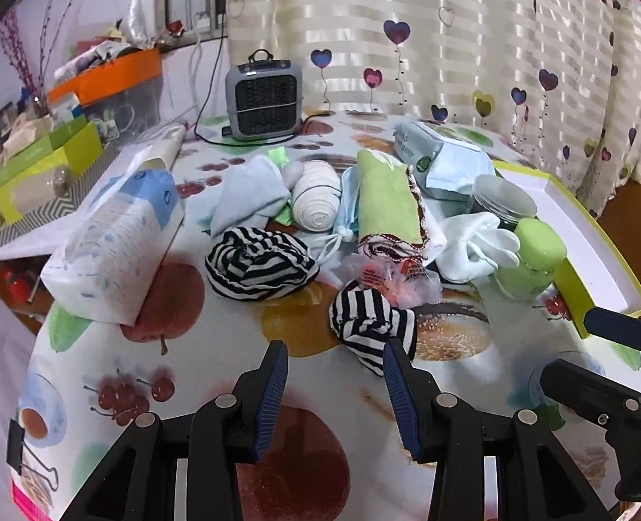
Operator: I want to know how far point x=366, y=432 is from the camera. Tell me briefly.
Robot: About 13.7 centimetres.
Operator: Need the farther of point x=511, y=329 and point x=239, y=445 from the camera. Tell me briefly.
Robot: Point x=511, y=329 is further away.
Operator: How far back from the lens is point x=233, y=266? Tell me briefly.
Robot: Estimated at 20.2 centimetres.
Operator: What's the depth of point x=421, y=270 in this frame? Tell me briefly.
Robot: The camera is 17.3 centimetres from point x=421, y=270.
Operator: How far into the scene is point x=447, y=318, counting from the camera? Tell me briefly.
Robot: 19.3 centimetres.
